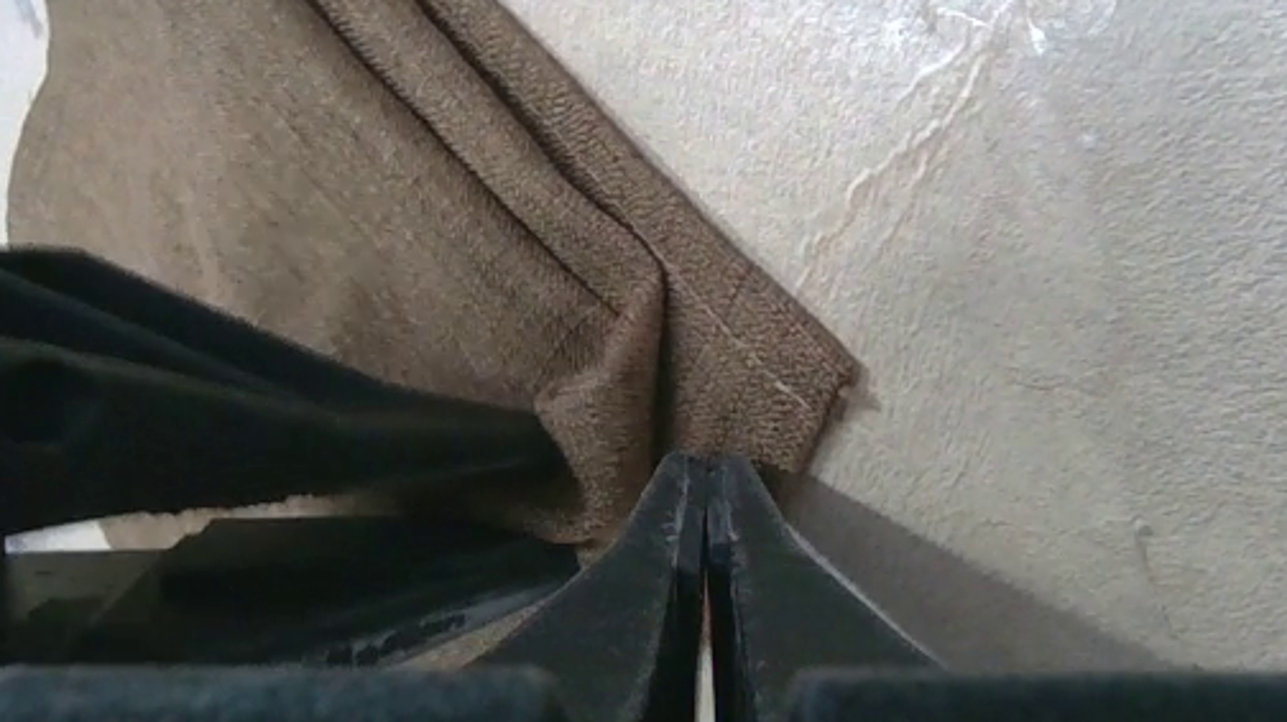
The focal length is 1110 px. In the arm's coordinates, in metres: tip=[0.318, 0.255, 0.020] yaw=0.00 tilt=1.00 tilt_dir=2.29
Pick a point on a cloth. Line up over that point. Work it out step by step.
Cloth: at (317, 141)
Going straight down, the gripper lands at: (746, 463)
Gap right in the picture ≈ -0.095 m
Gap up in the picture ≈ 0.044 m
Picture right, in the arm's axes = (cos(yaw), sin(yaw)) = (cos(0.00), sin(0.00)) = (1.000, 0.000)
Picture up, in the arm's axes = (-sin(yaw), cos(yaw)) = (0.000, 1.000)
Move = gap right · picture right + gap up · picture up = -0.095 · (1.000, 0.000) + 0.044 · (0.000, 1.000) = (-0.095, 0.044) m
New position = tip + move = (0.318, 0.255) + (-0.095, 0.044) = (0.223, 0.299) m
Length of the move = √((-0.095)² + 0.044²) = 0.105 m
Lined up to begin with (within 0.02 m)? 0.105 ≥ 0.02, so no
